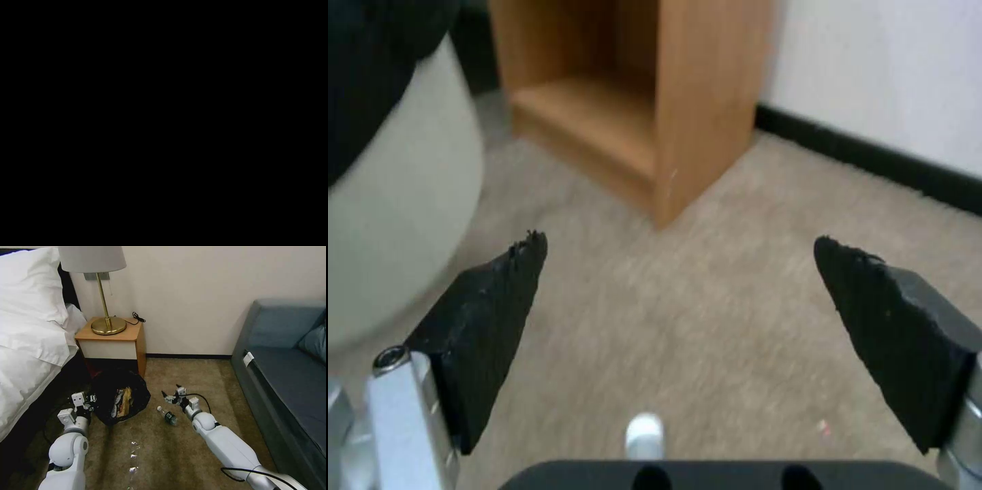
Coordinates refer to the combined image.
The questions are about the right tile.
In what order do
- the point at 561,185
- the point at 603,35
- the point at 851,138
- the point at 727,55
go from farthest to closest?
the point at 603,35
the point at 851,138
the point at 561,185
the point at 727,55

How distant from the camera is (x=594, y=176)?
568mm

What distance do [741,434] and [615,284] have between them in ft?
0.647

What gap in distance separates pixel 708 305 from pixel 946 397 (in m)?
0.332

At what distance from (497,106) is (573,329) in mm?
564

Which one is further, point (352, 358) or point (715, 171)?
point (715, 171)

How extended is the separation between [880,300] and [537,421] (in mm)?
292

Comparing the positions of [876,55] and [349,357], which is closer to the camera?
[349,357]

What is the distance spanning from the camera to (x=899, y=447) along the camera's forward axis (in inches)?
12.05

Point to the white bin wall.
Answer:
[397,224]

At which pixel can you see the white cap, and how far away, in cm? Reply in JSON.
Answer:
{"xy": [644, 432], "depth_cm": 28.3}

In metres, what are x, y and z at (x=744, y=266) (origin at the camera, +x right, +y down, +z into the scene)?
(0.120, 0.021, 0.452)

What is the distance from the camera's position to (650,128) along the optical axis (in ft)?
1.866

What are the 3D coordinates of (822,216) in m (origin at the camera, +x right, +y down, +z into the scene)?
(0.269, -0.037, 0.535)

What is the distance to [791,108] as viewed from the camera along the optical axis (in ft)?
2.289

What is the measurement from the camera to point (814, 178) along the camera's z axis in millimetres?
609

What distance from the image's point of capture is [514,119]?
2.145 ft

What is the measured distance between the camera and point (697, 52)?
0.427 metres

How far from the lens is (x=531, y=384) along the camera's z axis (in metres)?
0.324
